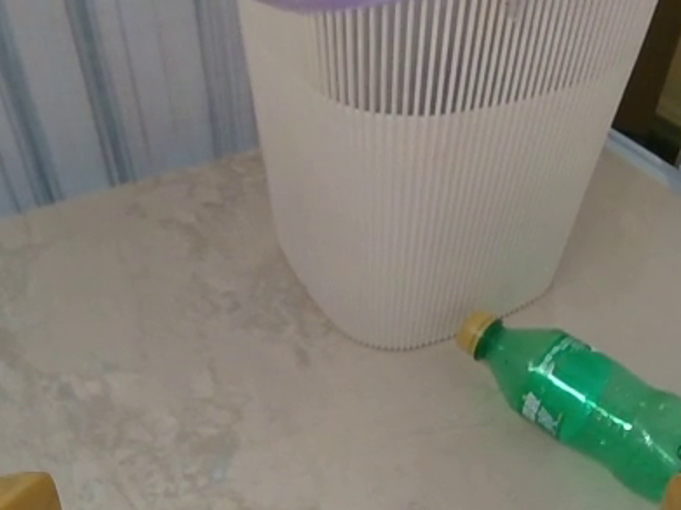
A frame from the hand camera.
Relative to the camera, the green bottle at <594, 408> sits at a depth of 40.1 centimetres.
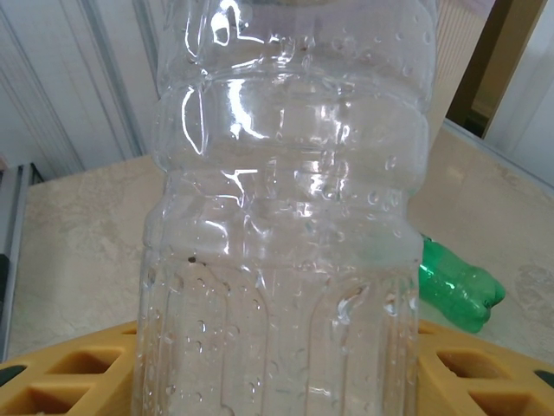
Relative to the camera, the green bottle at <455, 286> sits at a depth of 33.2 centimetres.
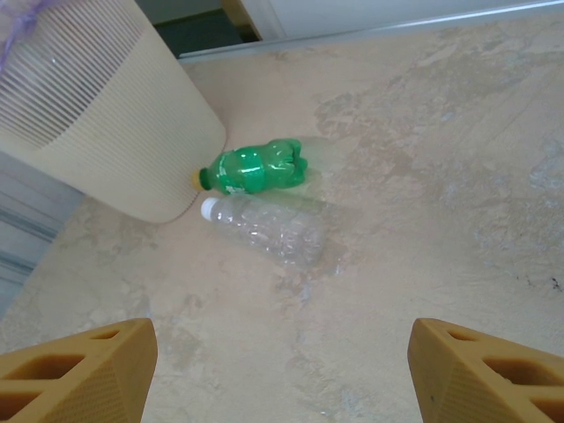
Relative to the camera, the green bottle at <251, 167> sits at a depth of 42.9 centimetres.
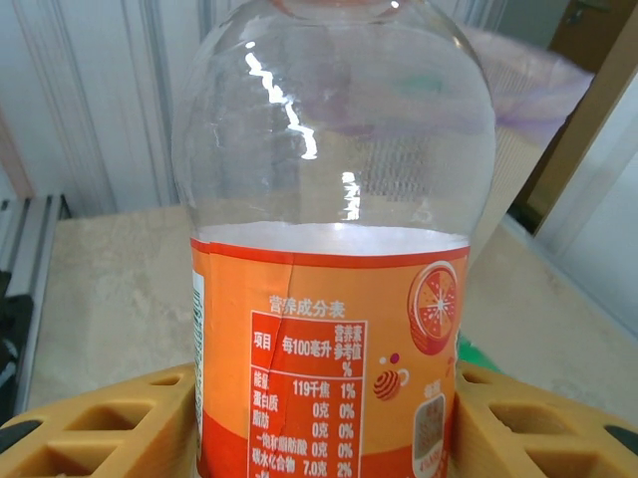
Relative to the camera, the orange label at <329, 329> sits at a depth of 5.2 centimetres.
